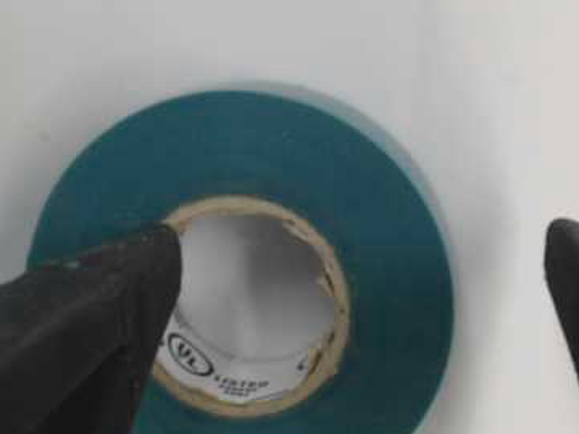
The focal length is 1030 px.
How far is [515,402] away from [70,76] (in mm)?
100

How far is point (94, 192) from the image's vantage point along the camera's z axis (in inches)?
6.55

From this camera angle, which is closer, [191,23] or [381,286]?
[381,286]

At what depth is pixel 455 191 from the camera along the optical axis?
7.07 inches

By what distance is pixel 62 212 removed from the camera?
0.168 metres

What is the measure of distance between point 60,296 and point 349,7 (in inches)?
3.11

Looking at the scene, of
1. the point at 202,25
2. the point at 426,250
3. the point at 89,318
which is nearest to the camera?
the point at 89,318

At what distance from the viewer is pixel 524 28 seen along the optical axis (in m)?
0.173

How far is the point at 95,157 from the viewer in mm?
165

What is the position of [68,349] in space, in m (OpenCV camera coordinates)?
(-0.025, 0.015, 0.120)

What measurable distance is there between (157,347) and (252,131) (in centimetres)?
3.6

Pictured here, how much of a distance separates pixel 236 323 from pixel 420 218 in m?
0.038

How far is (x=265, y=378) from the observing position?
6.70 inches

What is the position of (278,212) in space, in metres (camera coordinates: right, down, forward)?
(-0.002, -0.001, 0.160)

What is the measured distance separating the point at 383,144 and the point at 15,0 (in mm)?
75

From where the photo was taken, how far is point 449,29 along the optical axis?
175 millimetres

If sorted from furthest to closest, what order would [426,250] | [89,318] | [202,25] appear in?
[202,25] → [426,250] → [89,318]

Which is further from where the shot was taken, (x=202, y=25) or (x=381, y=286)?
(x=202, y=25)

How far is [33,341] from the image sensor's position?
110mm

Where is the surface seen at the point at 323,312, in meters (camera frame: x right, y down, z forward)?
(0.006, 0.016, 0.170)

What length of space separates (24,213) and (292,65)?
0.188 ft

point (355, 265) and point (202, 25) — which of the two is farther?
point (202, 25)

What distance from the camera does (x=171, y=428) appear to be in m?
0.171
